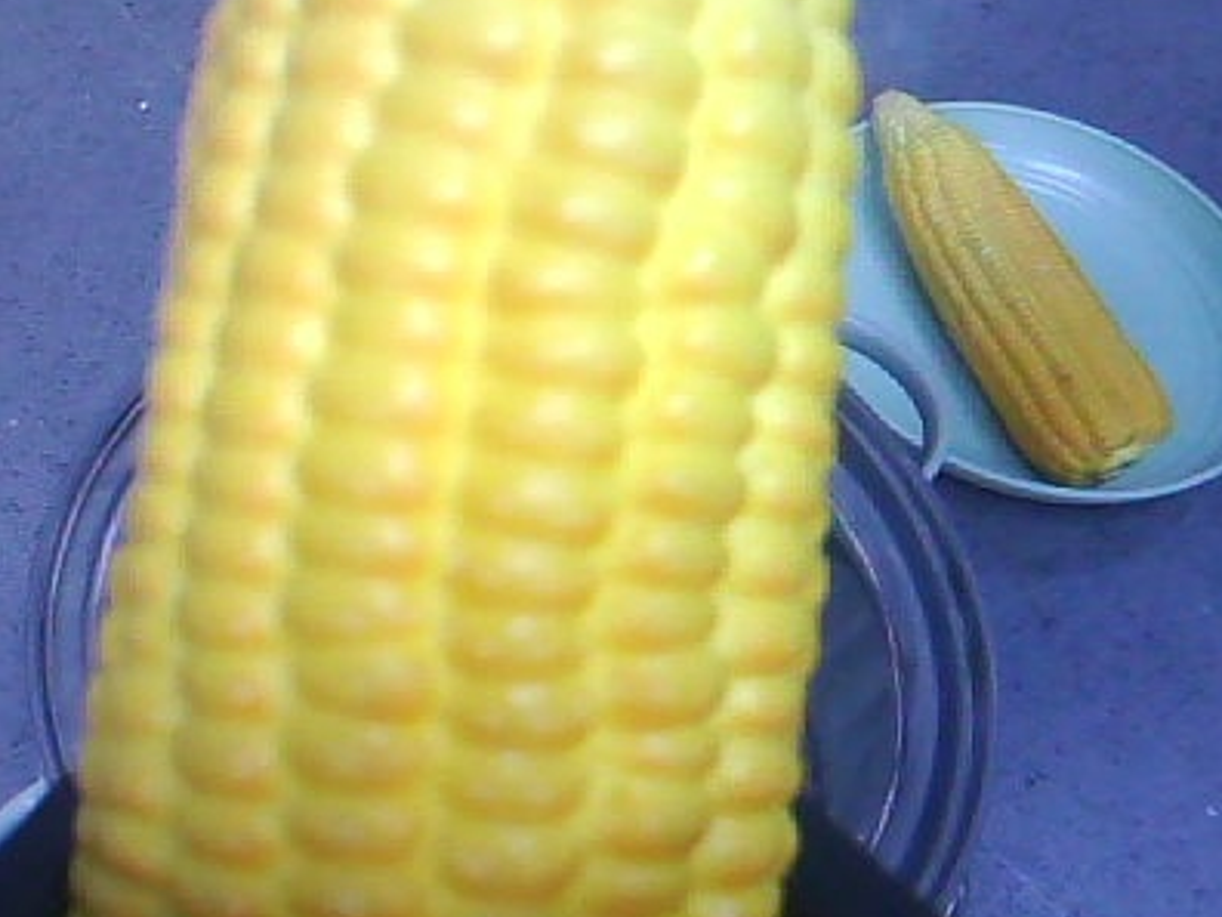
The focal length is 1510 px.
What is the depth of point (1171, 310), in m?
0.614
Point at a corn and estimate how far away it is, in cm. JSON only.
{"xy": [433, 838], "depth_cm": 8.4}
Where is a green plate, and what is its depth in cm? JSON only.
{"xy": [1189, 288], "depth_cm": 61.7}
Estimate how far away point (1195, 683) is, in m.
0.531
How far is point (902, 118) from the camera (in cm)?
61.3
